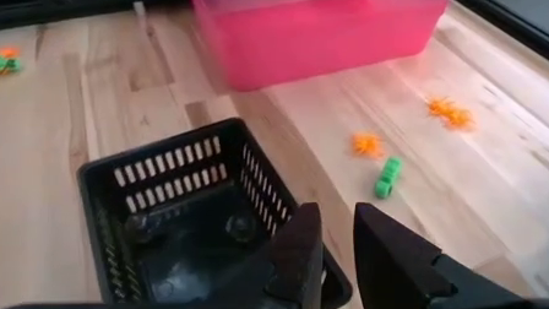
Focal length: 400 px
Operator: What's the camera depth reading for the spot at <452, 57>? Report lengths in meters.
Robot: 0.445
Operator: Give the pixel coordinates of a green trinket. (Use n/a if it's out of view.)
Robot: <391, 177>
